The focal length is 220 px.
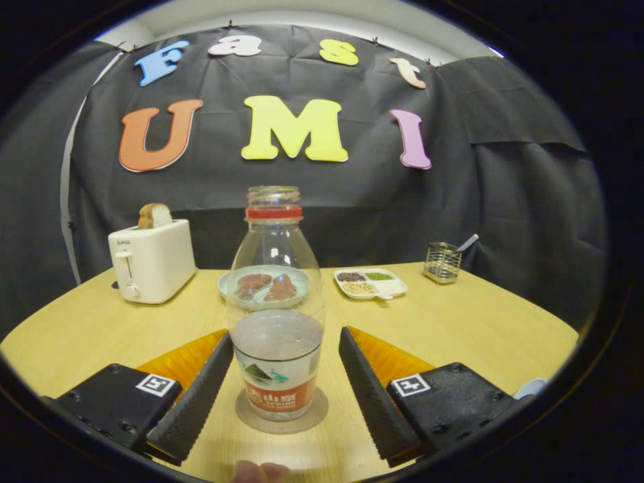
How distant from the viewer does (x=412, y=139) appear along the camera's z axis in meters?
0.71

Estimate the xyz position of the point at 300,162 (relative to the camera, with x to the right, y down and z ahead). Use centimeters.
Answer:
(-5.8, -27.0, 61.5)

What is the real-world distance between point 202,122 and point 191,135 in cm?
6.1

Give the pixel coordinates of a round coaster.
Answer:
(282, 426)

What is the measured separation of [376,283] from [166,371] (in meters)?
0.46

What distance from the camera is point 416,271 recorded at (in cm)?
58.5

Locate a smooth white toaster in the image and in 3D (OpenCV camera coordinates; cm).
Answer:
[152,262], at (-30.8, 4.2, 31.5)

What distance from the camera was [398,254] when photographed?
30.19 inches

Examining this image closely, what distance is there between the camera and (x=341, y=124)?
63.3cm

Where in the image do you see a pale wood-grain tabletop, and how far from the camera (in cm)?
(454, 323), 30.7 cm

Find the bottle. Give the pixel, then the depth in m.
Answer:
[275, 315], 0.105 m

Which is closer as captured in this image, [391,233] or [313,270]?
[313,270]

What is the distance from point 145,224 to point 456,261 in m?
0.76

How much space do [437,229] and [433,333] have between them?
0.63 metres

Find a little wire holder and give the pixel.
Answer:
(442,262)

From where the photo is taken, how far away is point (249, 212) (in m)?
0.11

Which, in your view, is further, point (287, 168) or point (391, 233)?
point (391, 233)

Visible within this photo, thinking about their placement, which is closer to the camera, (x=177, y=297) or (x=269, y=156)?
(x=177, y=297)

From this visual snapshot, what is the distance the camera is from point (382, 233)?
2.399ft

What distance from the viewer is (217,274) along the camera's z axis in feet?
1.76

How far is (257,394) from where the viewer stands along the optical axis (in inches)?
4.68

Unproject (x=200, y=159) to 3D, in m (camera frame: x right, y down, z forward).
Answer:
(-0.341, -0.282, 0.529)

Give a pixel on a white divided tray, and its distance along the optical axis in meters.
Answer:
(371,284), 0.476 meters
